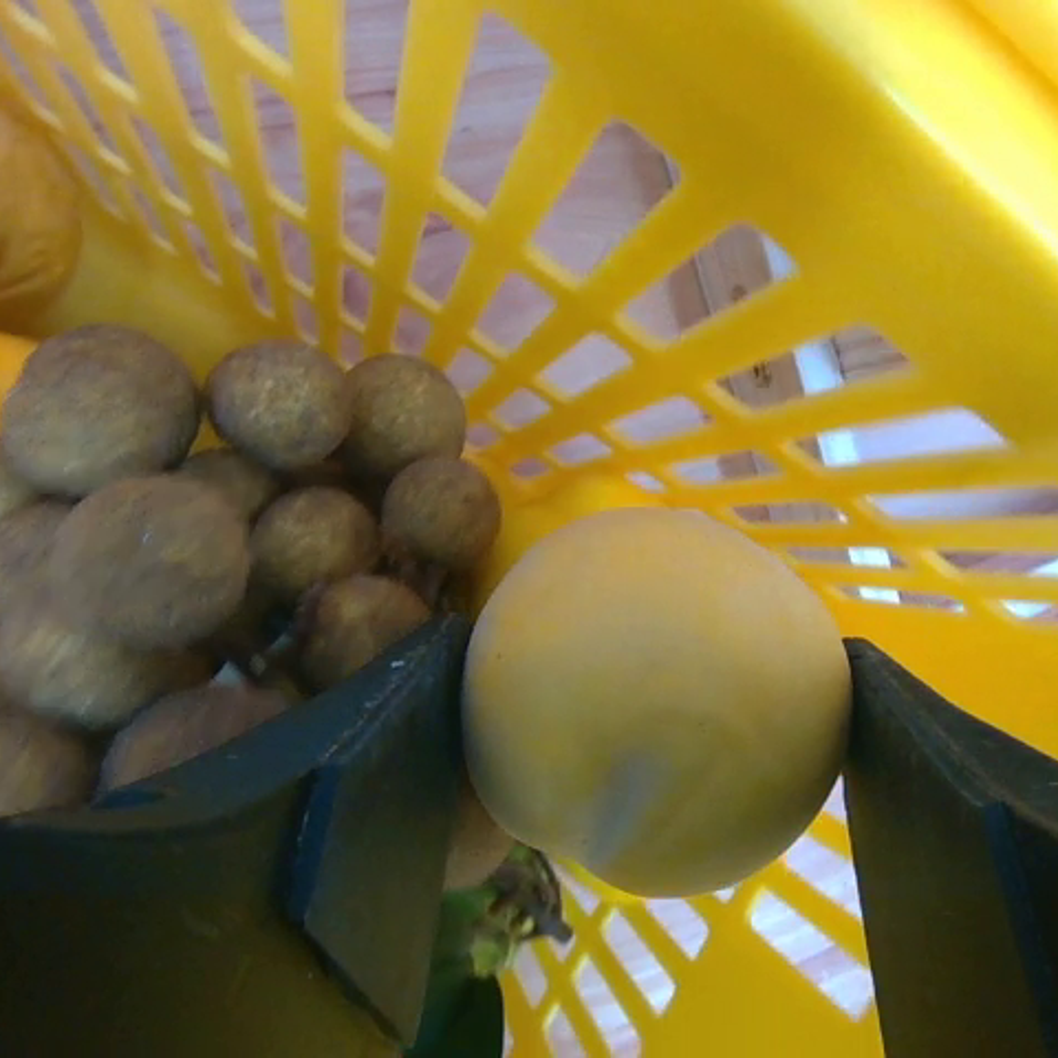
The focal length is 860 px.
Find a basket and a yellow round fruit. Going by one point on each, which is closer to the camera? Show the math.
Basket: at (999, 287), depth ≈ 7.6 cm
Yellow round fruit: at (657, 695), depth ≈ 11.0 cm
Depths: 7.6 < 11.0
Closer to the camera: basket
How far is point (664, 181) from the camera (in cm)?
29.8
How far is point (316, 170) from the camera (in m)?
0.134
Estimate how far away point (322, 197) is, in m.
0.142
